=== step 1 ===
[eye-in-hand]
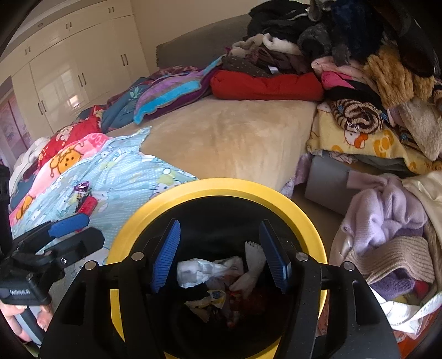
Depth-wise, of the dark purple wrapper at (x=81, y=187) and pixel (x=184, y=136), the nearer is the dark purple wrapper at (x=81, y=187).
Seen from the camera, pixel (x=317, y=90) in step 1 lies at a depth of 54 centimeters.
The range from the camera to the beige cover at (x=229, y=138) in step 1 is 43 centimeters.
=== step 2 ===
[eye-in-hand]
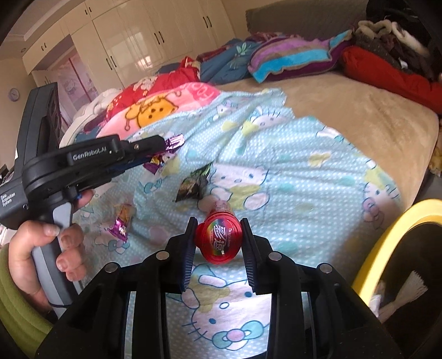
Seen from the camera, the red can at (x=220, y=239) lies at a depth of 10 centimeters.
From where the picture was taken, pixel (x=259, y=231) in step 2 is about 18 centimeters away.
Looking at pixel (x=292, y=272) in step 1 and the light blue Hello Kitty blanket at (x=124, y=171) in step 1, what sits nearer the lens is pixel (x=292, y=272) in step 1.
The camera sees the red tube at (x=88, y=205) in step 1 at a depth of 30 centimeters.
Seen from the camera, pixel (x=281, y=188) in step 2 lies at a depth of 21 centimeters.
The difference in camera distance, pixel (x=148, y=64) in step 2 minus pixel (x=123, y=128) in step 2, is 146 centimeters.
